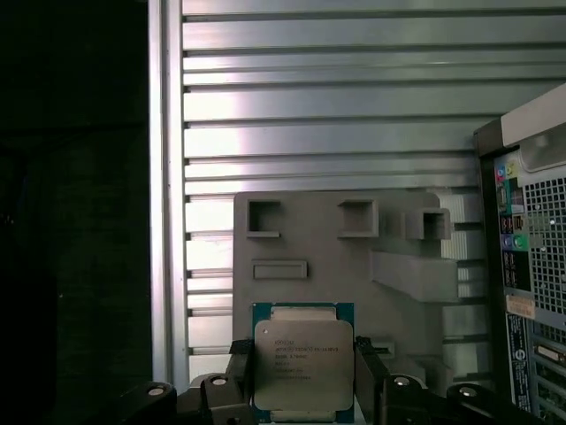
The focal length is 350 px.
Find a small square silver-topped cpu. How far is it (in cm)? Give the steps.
Location: (303, 356)
Edge pixels: (256, 363), (353, 363)
Apparent size = 353 - 256 = 97 px
Physical size ~ 4.1 cm
Depth = focal length * physical size / apparent size = 350 * 4.1 / 97 = 14.8 cm
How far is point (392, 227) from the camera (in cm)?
37.0
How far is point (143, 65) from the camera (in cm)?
123.3
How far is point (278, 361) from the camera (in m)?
0.149
